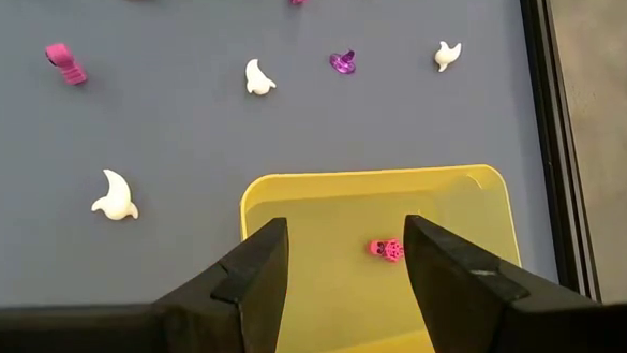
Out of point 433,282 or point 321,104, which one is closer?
point 433,282

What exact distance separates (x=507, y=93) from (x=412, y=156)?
14.0cm

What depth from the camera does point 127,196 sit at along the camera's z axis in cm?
22.2

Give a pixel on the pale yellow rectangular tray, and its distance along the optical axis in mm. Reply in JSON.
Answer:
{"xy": [453, 201], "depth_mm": 284}

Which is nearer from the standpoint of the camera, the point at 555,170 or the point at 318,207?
the point at 318,207

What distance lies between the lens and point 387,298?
10.63 inches

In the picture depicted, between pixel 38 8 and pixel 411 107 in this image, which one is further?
pixel 411 107

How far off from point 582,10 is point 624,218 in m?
0.95

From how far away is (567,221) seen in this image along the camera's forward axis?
1.078 feet

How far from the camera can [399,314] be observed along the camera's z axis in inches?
10.64

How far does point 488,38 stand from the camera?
14.30 inches

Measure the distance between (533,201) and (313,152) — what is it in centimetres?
22.7

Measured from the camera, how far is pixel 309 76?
288mm

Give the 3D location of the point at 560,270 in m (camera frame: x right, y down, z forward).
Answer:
(0.233, 0.089, 0.328)

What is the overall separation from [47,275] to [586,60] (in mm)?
1990

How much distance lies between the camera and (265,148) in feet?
0.87

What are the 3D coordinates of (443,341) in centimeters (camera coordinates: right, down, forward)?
(3.1, 3.9, 8.2)

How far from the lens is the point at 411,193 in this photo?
0.962ft
